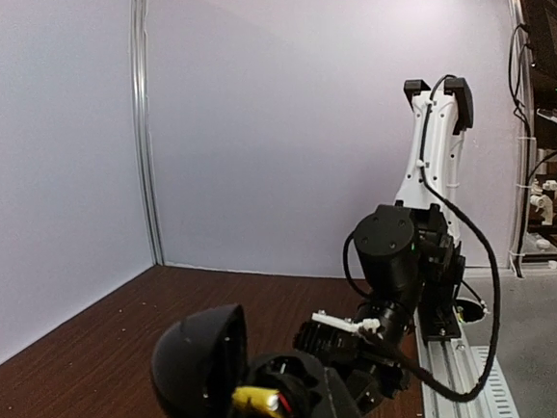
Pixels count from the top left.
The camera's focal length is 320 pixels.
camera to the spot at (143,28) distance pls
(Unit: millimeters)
around 849 mm
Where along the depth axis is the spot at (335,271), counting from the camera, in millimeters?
around 827 mm
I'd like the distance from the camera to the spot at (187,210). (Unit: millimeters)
around 930 mm
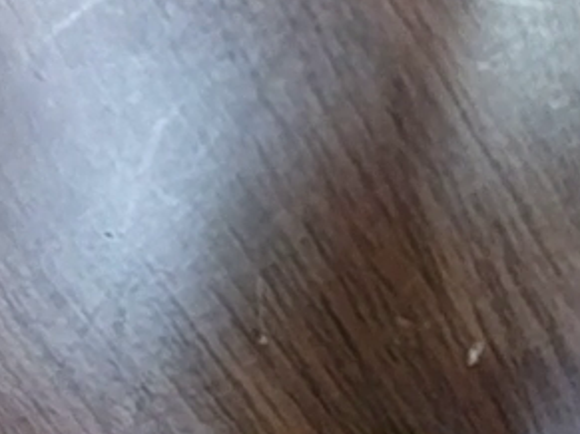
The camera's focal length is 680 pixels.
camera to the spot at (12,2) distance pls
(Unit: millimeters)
around 68 mm
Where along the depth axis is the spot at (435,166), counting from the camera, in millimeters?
around 69 mm
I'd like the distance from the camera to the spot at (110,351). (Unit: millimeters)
around 84 mm
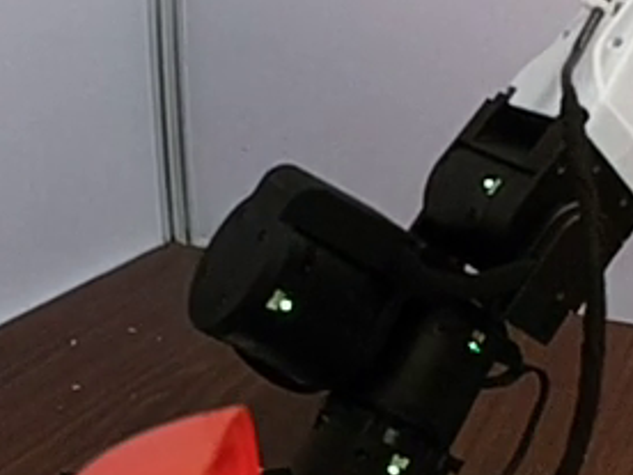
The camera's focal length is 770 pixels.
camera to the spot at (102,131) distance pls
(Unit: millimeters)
around 878 mm
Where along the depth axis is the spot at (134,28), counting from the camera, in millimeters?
around 900 mm
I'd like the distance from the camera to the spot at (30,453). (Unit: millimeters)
around 522 mm
